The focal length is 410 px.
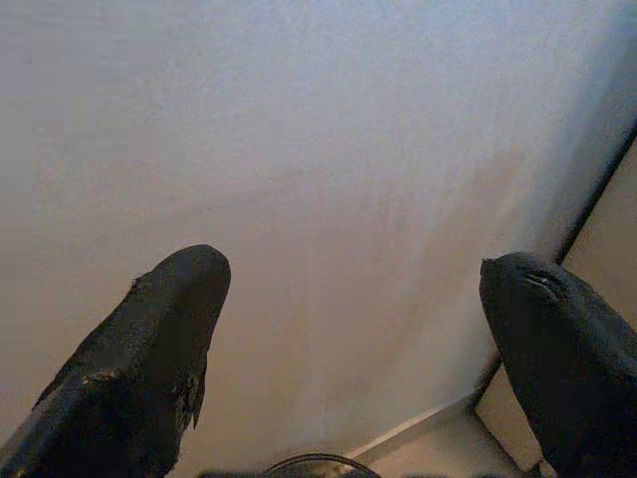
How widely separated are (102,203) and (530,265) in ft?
0.704

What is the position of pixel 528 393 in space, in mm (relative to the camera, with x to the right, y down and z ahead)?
(42, 32, 81)

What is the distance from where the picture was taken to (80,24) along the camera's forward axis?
0.169m

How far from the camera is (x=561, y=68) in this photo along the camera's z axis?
337 millimetres

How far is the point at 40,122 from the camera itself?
18.4 centimetres

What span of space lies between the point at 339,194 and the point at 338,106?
0.236 ft

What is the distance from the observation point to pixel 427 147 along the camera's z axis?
32.1 cm

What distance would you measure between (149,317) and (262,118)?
18.8 cm

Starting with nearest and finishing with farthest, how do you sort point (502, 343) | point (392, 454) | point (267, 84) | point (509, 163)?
point (502, 343) → point (267, 84) → point (509, 163) → point (392, 454)

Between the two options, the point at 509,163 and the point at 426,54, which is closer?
the point at 426,54

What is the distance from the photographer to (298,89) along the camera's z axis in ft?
0.770

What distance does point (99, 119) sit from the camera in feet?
0.638

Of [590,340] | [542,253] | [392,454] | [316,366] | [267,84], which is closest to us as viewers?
[590,340]

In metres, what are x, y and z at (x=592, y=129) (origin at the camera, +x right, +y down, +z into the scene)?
(0.281, -0.112, 0.418)

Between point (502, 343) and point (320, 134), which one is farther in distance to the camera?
point (320, 134)

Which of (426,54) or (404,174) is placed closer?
(426,54)

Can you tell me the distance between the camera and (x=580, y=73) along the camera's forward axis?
0.352m

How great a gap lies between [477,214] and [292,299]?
0.209m

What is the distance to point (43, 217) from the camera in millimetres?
211

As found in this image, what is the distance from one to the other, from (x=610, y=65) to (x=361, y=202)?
265mm

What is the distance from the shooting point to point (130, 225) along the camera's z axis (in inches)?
9.34

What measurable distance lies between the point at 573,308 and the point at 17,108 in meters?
0.218

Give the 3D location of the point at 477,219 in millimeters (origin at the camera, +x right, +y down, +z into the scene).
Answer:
(162, -19, 423)
